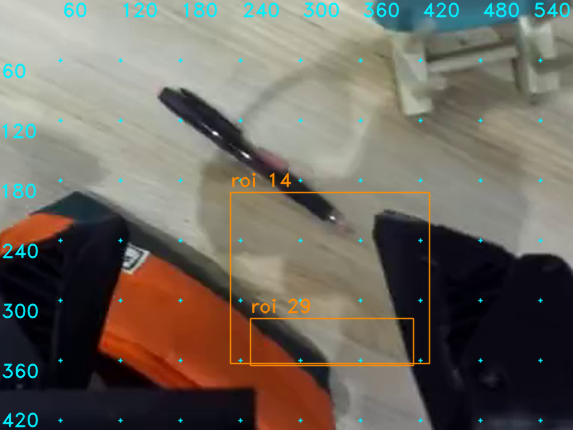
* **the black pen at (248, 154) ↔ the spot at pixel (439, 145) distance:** 11 centimetres
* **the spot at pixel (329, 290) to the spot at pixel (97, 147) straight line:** 18 centimetres
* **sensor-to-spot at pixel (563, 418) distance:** 9 centimetres
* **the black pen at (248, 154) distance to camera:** 33 centimetres
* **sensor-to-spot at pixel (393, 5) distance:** 25 centimetres
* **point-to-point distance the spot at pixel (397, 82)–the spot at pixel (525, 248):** 13 centimetres
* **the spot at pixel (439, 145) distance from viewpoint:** 33 centimetres
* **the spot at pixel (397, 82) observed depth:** 32 centimetres
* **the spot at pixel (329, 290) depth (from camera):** 35 centimetres
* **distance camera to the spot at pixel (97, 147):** 35 centimetres
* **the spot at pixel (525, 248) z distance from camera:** 34 centimetres
